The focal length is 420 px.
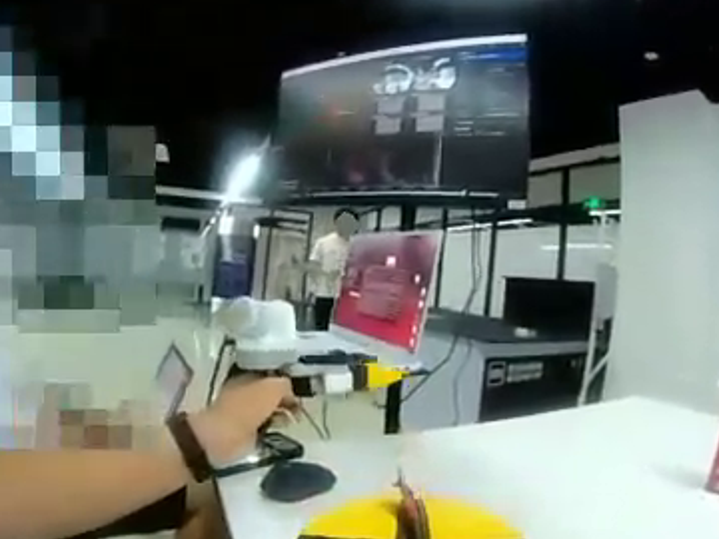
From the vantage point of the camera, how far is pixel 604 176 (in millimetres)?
3416

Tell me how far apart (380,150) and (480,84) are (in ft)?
0.776

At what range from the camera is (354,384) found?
44.8 cm

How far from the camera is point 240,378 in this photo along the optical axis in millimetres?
434

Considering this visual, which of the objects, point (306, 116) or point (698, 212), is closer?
point (306, 116)

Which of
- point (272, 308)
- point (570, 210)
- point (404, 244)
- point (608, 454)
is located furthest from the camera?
point (570, 210)

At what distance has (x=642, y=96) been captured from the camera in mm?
2386

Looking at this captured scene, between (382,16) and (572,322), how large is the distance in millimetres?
2746

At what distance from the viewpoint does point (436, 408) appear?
251.3 centimetres

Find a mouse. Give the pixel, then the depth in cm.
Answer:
[294, 478], 49.0 cm

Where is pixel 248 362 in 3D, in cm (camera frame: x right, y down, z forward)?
(-11.5, 9.3, 41.4)

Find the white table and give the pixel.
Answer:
[610,500]

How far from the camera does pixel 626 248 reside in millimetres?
2538

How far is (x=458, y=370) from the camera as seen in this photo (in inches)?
94.79

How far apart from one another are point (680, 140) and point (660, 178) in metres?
0.326

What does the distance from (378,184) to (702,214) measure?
2491 millimetres

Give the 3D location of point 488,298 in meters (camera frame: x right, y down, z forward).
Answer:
(1.471, 0.328, 4.677)

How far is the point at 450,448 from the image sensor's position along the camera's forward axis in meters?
0.670

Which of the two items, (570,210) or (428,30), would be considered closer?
(428,30)
